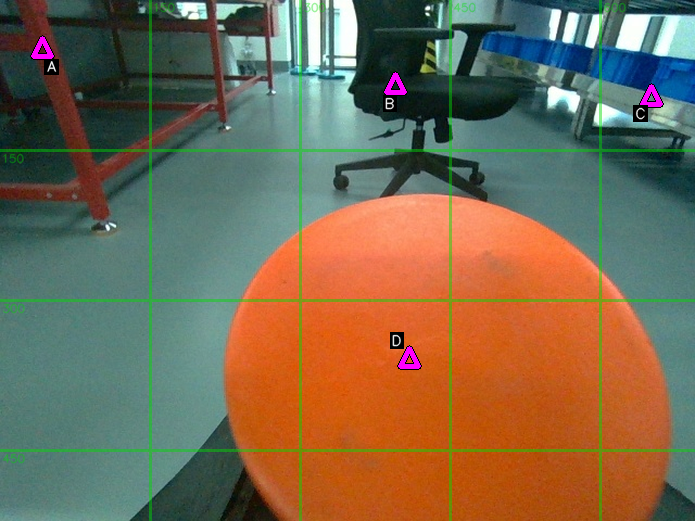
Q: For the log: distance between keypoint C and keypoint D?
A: Around 223.6 cm.
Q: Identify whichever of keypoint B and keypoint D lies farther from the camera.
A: The more distant is keypoint B.
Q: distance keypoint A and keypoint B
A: 94.6 cm
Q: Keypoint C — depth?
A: Somewhere near 179.6 cm.
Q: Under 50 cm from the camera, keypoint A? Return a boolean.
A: False
